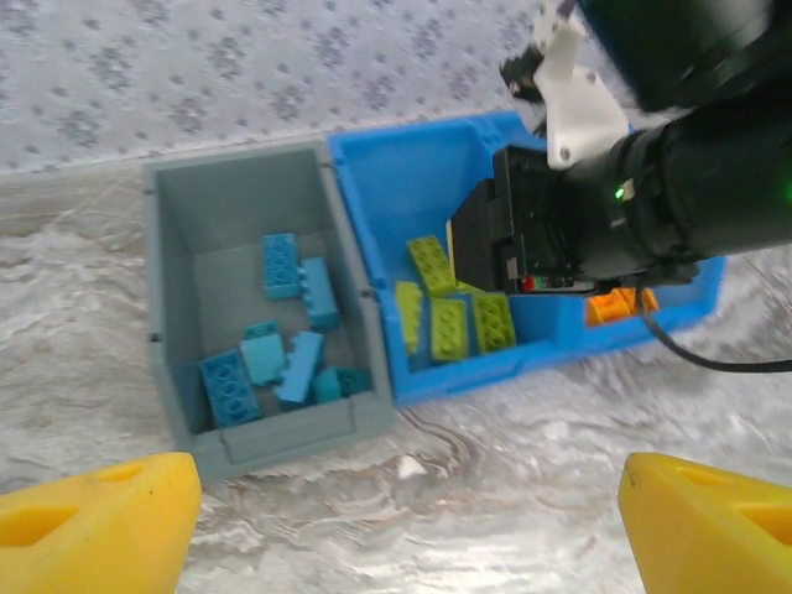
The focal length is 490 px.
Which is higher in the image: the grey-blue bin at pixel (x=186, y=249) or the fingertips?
The grey-blue bin at pixel (x=186, y=249).

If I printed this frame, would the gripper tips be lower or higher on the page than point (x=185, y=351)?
Lower.

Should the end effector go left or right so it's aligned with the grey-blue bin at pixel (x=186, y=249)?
Left.

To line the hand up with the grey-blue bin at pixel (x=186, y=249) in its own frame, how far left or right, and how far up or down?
Left: 0.209 metres, then down: 0.084 metres.

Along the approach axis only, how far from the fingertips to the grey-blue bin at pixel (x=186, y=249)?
0.360 metres.

